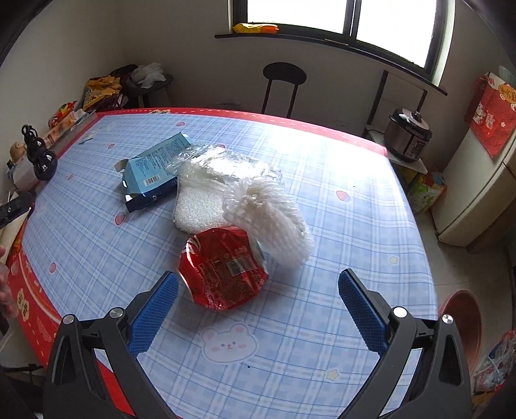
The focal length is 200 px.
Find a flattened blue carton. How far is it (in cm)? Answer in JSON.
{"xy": [155, 168], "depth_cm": 33.9}
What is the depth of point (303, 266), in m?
0.259
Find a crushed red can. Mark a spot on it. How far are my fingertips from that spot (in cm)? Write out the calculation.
Where the fingertips would meet: pixel (258, 269), depth ≈ 12.9 cm
Crushed red can: pixel (224, 267), depth ≈ 22.5 cm
Ahead = object depth − fingertip depth = 22.5 − 12.9 = 9.6 cm
Right of the fingertips ≈ -3.9 cm
Down from the fingertips ≈ 2.6 cm
Total distance = √(ahead² + right² + down²) = √(9.6² + (-3.9)² + 2.6²) = 10.7 cm
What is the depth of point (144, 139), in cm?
44.6
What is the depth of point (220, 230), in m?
0.229
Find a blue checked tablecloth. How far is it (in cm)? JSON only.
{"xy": [339, 226], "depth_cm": 29.7}
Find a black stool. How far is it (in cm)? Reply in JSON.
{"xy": [285, 72], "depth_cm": 83.8}
